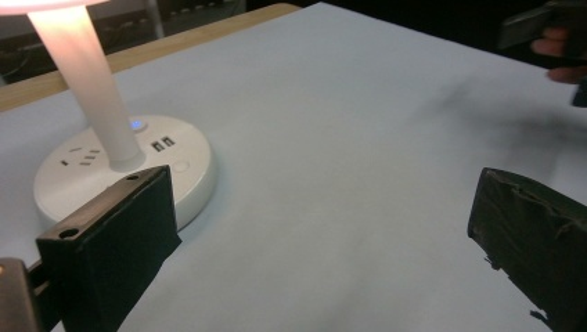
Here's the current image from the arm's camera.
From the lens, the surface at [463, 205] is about 9.4 inches away.
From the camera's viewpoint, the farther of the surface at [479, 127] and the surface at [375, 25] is the surface at [375, 25].
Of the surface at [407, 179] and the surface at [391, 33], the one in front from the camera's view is the surface at [407, 179].
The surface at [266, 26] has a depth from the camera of 19.2 inches.
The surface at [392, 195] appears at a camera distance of 9.5 inches.
